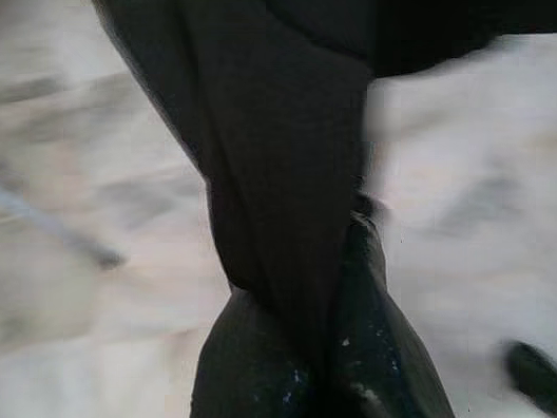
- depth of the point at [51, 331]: 836 millimeters.
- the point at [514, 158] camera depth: 846 millimeters.
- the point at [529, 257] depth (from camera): 798 millimeters.
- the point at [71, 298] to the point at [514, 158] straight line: 942 millimeters.
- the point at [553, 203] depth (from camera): 818 millimeters.
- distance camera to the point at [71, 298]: 854 millimeters.
